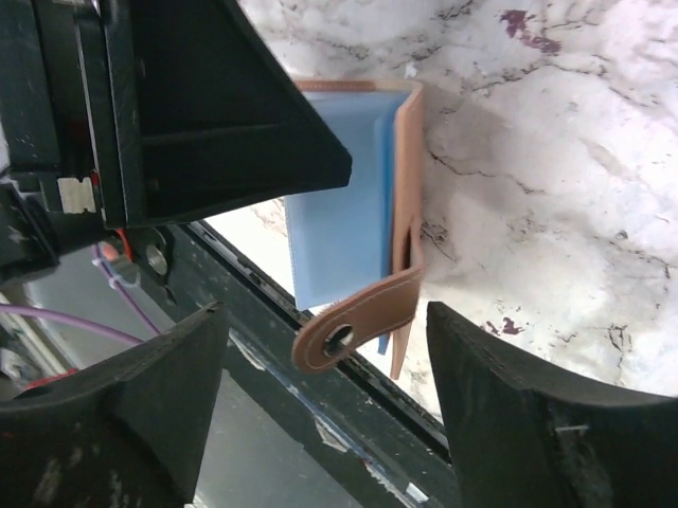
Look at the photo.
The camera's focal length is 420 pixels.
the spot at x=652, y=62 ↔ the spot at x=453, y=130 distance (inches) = 3
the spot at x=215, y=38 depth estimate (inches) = 4
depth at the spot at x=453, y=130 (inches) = 7
